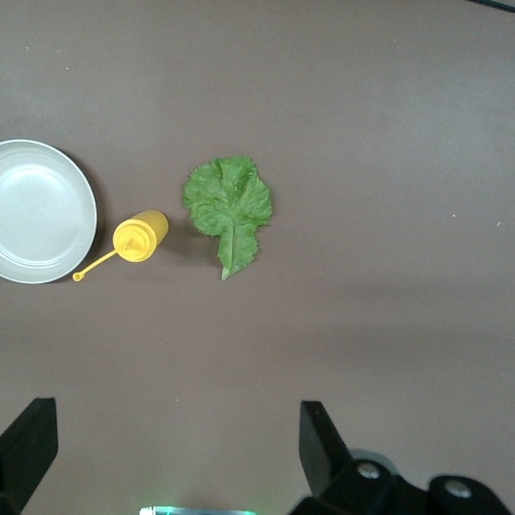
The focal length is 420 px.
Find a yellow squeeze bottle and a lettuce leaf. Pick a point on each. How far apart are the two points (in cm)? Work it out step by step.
Yellow squeeze bottle: at (136, 238), depth ≈ 44.0 cm
Lettuce leaf: at (226, 199), depth ≈ 56.6 cm
Gap across the image ≈ 11.7 cm
Depth gap = 56.6 − 44.0 = 12.6 cm
Straight-line distance = √(gap across the image² + depth gap²) = √(11.7² + 12.6²) = 17.2 cm
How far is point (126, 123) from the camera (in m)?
0.562
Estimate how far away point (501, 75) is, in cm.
53.5
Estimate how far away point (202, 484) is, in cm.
67.2
